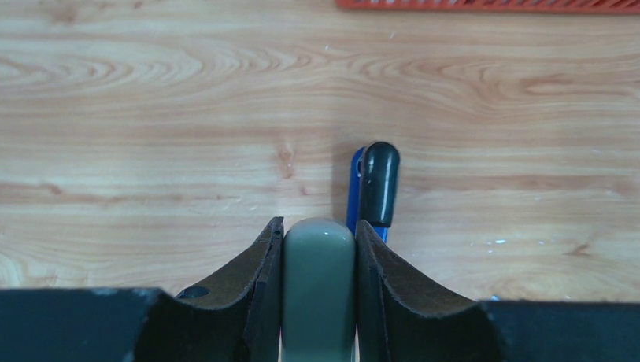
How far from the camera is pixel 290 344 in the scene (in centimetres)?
11.8

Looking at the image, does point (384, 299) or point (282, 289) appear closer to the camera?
point (384, 299)

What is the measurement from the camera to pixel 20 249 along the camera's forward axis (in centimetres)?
30.3

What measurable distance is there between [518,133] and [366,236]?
0.890 feet

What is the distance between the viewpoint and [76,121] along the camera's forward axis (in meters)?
0.318

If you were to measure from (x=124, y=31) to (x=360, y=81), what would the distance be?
0.759 feet

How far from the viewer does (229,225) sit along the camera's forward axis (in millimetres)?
307

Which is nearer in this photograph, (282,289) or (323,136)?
(282,289)

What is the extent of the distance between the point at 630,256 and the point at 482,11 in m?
0.270

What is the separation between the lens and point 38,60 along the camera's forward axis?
0.325 metres

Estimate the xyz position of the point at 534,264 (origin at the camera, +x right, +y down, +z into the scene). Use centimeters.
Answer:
(19.6, 7.6, 30.4)

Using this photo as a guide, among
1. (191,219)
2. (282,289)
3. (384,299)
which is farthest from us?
(191,219)

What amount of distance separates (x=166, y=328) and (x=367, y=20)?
347mm

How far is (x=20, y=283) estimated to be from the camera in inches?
11.81

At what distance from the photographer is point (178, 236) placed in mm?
306

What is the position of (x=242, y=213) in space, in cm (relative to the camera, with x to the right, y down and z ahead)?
(-7.0, 3.0, 30.9)

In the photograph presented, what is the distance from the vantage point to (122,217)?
0.307 m

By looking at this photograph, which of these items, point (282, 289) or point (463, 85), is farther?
point (463, 85)

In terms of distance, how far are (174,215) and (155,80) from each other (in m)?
0.129

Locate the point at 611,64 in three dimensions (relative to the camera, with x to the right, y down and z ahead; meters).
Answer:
(0.285, -0.114, 0.327)

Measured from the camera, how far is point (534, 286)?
0.990ft

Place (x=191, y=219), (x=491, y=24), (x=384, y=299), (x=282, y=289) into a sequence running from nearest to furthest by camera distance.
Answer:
(x=384, y=299) → (x=282, y=289) → (x=191, y=219) → (x=491, y=24)

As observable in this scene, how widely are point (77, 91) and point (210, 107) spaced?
0.127 m
